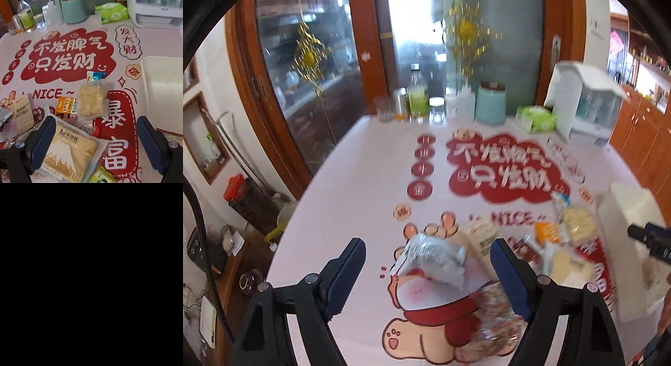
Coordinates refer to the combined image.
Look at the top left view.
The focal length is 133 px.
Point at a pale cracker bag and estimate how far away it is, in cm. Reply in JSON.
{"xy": [92, 99], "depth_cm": 25.6}
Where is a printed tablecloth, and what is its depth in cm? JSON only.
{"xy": [74, 37], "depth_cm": 48.8}
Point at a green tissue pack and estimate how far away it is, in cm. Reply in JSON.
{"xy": [111, 12], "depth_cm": 49.0}
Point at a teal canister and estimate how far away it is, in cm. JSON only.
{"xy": [73, 8], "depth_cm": 49.7}
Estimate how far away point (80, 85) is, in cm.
34.1
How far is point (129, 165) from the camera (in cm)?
21.1
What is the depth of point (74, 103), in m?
0.289
